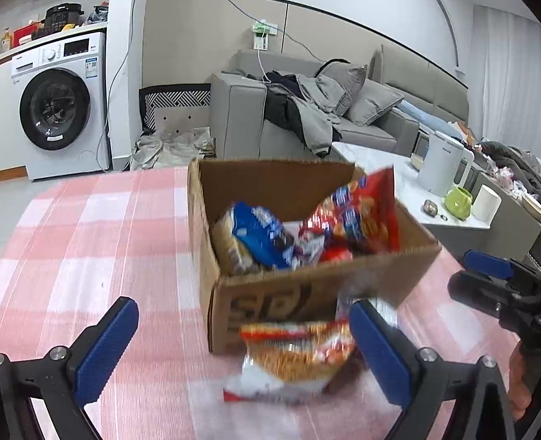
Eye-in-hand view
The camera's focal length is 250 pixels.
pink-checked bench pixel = 86,257
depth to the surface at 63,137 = 125.2 centimetres
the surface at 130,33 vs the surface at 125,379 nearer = the surface at 125,379
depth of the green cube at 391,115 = green cube not visible
